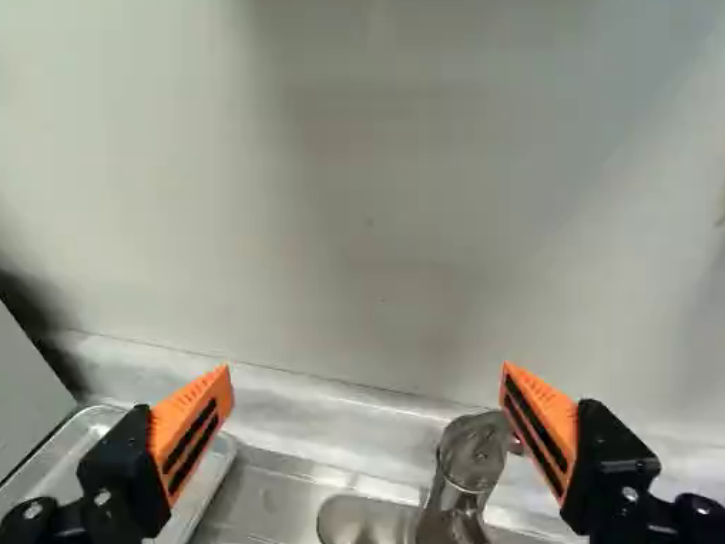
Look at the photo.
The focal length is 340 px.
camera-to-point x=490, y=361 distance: 13 in
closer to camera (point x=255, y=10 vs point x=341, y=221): point x=255, y=10
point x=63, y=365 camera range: 18 in
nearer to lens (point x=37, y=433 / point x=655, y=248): point x=655, y=248
